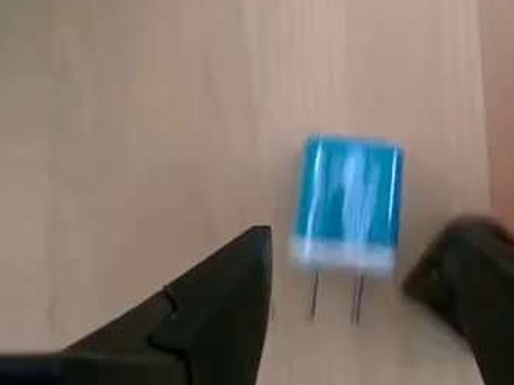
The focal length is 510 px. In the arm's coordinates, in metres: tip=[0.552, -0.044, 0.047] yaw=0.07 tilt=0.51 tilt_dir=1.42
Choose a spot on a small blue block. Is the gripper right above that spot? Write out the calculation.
Small blue block: at (346, 229)
Spot straight below the gripper: (351, 243)
Offset right in the image ≈ -0.001 m
Offset up in the image ≈ 0.004 m
Image right, in the arm's axes = (cos(yaw), sin(yaw)) = (cos(0.07), sin(0.07)) = (0.998, 0.070)
Image up, in the arm's axes = (-sin(yaw), cos(yaw)) = (-0.070, 0.998)
Move = offset right × image right + offset up × image up = -0.001 × (0.998, 0.070) + 0.004 × (-0.070, 0.998) = (-0.001, 0.004) m
Target = tip + move = (0.552, -0.044) + (-0.001, 0.004) = (0.551, -0.040) m
Length of the move = √((-0.001)² + 0.004²) = 0.004 m
Lined up (within 0.02 m)? 0.004 < 0.02, so yes
